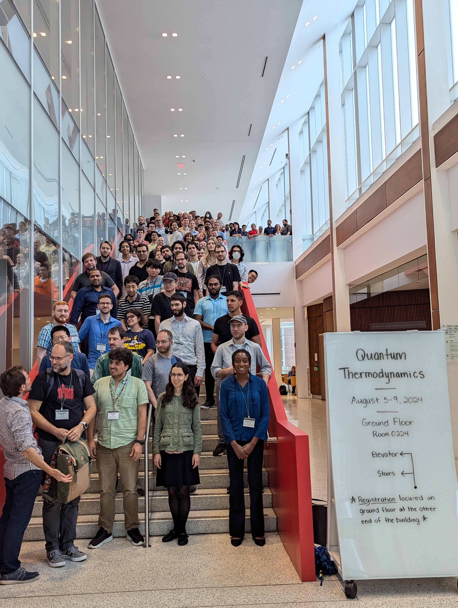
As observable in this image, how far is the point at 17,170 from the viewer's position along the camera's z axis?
6102 mm

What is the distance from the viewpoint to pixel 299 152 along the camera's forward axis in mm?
20484

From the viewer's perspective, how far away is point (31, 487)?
3.72 metres

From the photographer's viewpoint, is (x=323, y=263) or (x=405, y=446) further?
(x=323, y=263)

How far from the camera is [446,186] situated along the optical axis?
7809mm

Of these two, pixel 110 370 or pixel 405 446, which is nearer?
pixel 405 446

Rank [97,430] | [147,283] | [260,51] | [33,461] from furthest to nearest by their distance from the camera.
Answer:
[260,51] > [147,283] > [97,430] > [33,461]

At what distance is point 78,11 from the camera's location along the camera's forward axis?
9.91 meters

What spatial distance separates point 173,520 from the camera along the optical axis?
4.47 metres

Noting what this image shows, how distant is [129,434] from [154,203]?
2312 cm

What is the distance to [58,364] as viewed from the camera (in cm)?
413

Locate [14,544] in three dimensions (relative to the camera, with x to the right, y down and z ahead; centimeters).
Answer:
(-149, 168, 362)

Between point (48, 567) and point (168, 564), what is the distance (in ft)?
3.00

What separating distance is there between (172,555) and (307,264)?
14.4 metres

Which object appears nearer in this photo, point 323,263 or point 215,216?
point 323,263

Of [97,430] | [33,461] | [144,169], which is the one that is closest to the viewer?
[33,461]

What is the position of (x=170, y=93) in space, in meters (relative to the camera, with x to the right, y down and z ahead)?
(-1.80, -6.46, 15.92)

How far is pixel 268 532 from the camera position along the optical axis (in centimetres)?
463

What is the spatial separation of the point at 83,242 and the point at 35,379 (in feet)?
18.8

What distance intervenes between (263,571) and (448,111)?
6673 millimetres

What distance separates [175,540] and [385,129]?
1051 centimetres

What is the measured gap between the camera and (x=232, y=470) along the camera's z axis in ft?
14.6

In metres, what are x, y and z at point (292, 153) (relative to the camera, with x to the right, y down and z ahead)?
(2.46, -5.84, 20.22)
